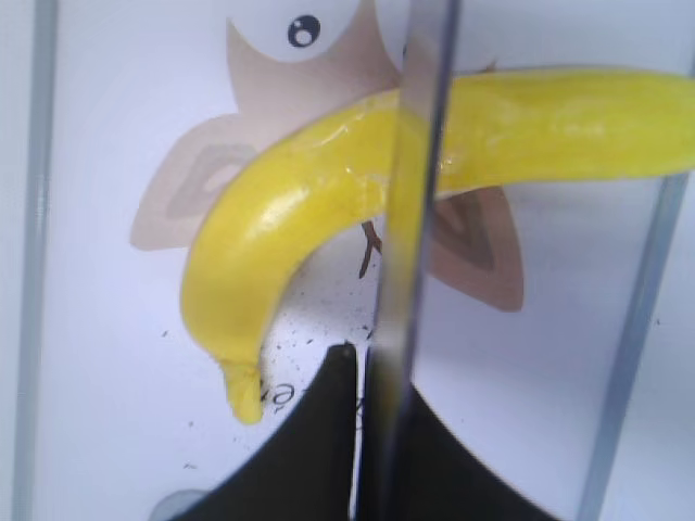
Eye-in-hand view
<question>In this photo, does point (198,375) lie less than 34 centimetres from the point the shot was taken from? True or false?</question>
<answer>true</answer>
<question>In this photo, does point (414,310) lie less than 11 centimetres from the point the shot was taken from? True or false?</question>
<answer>false</answer>
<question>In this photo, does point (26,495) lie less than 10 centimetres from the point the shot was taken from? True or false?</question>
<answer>false</answer>
